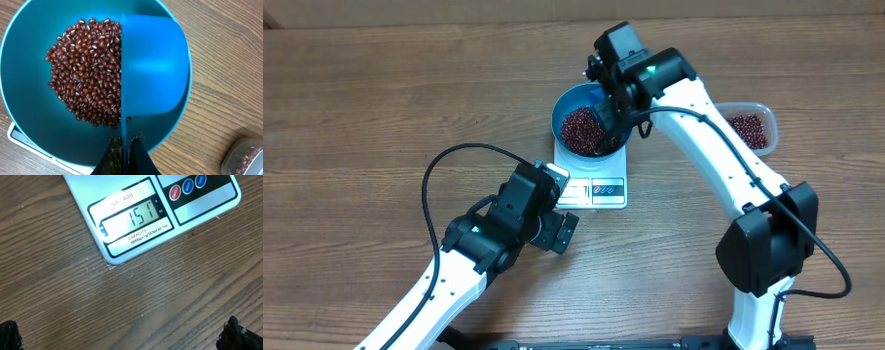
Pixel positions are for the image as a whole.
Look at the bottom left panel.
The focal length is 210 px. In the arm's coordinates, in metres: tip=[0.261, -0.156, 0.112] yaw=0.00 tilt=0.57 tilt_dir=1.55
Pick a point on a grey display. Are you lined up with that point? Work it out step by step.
Grey display: at (133, 217)
Going straight down, the gripper lands at: (121, 305)
Offset right in the image ≈ 0.011 m
Offset up in the image ≈ 0.085 m
Image right, in the arm's axes = (cos(yaw), sin(yaw)) = (cos(0.00), sin(0.00)) = (1.000, 0.000)
Image up, in the arm's axes = (-sin(yaw), cos(yaw)) = (0.000, 1.000)
Move = offset right · image right + offset up · image up = 0.011 · (1.000, 0.000) + 0.085 · (0.000, 1.000) = (0.011, 0.085) m
Goal = tip + move = (0.261, -0.156) + (0.011, 0.085) = (0.272, -0.071) m
Distance to move = √(0.011² + 0.085²) = 0.086 m
Lined up (within 0.02 m)? 0.086 ≥ 0.02, so no
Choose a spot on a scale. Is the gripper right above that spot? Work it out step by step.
Scale: at (80, 193)
Going straight down, the gripper lands at: (121, 305)
Offset right in the image ≈ -0.040 m
Offset up in the image ≈ 0.107 m
Image right, in the arm's axes = (cos(yaw), sin(yaw)) = (cos(0.00), sin(0.00)) = (1.000, 0.000)
Image up, in the arm's axes = (-sin(yaw), cos(yaw)) = (0.000, 1.000)
Move = offset right · image right + offset up · image up = -0.040 · (1.000, 0.000) + 0.107 · (0.000, 1.000) = (-0.040, 0.107) m
Goal = tip + move = (0.261, -0.156) + (-0.040, 0.107) = (0.221, -0.049) m
Distance to move = √((-0.040)² + 0.107²) = 0.114 m
Lined up (within 0.02 m)? 0.114 ≥ 0.02, so no
